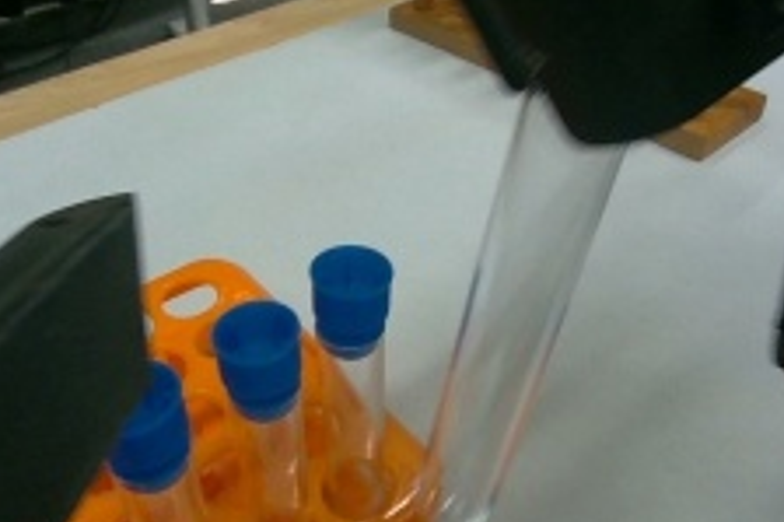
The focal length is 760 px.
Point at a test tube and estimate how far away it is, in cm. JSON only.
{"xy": [152, 450], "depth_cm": 12.0}
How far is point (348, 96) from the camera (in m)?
0.454
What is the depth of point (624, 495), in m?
0.241
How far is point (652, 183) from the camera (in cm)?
38.0
